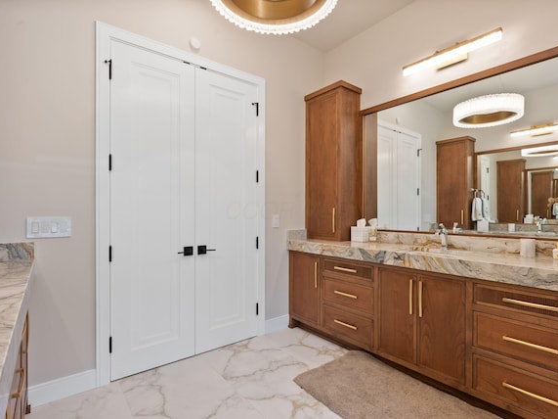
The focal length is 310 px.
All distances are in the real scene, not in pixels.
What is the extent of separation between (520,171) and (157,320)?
9.47ft

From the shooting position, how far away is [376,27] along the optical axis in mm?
3027

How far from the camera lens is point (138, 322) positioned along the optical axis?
229cm

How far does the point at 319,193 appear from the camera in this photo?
3214mm

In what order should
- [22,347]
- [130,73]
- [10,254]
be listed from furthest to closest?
1. [130,73]
2. [10,254]
3. [22,347]

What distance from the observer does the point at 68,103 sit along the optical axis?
204 cm

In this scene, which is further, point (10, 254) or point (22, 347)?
point (10, 254)

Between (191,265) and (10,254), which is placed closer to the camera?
(10,254)

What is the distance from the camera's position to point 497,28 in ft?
7.11

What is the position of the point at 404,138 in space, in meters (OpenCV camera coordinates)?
(1.18, -0.67, 2.87)

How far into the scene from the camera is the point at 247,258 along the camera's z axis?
289 cm

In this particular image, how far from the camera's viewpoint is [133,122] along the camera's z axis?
227cm

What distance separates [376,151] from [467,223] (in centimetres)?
109

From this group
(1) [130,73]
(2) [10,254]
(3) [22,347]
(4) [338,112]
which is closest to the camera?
(3) [22,347]

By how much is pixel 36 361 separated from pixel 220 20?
113 inches

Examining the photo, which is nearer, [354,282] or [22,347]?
[22,347]

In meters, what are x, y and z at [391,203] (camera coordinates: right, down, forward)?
(1.09, -0.06, 2.96)

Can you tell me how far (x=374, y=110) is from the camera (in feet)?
9.91

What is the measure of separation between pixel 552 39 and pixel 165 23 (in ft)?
8.95

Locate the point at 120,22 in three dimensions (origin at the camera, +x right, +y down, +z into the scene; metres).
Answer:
(-1.12, -1.33, 2.22)

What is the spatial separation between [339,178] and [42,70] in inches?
93.8

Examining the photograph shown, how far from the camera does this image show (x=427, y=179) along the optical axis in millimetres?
2687

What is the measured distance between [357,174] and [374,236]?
2.14 ft
